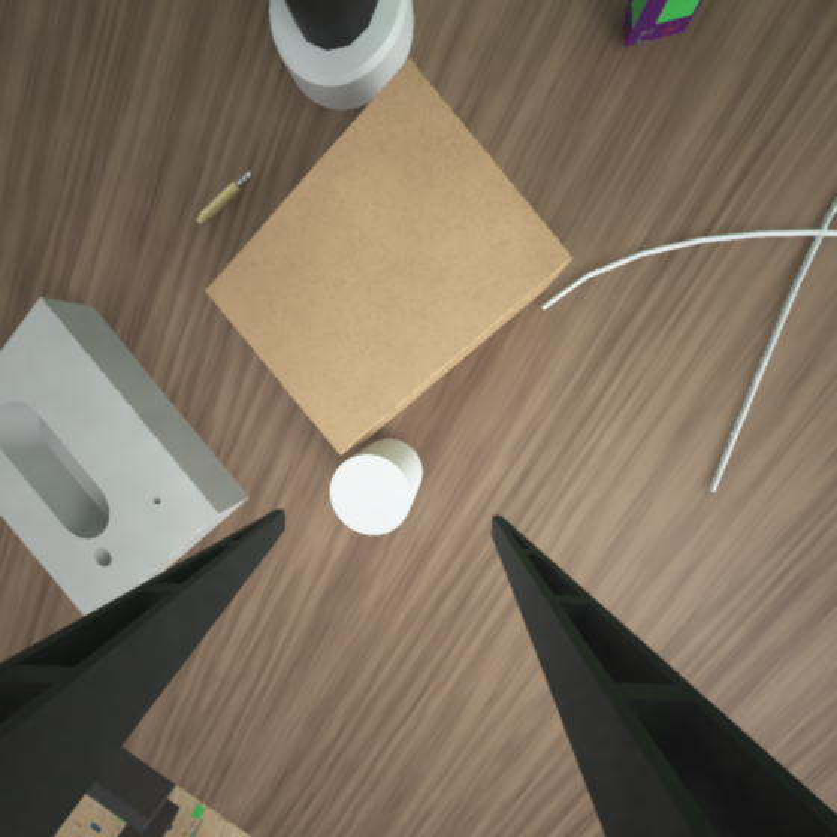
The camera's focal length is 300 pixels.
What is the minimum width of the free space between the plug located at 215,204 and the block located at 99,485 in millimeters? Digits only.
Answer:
124
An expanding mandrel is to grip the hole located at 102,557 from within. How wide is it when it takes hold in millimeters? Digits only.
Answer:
17
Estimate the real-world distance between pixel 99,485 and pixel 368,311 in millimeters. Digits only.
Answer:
264
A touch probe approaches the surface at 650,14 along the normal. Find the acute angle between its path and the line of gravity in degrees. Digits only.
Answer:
90
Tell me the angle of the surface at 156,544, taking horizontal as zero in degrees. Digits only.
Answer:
0
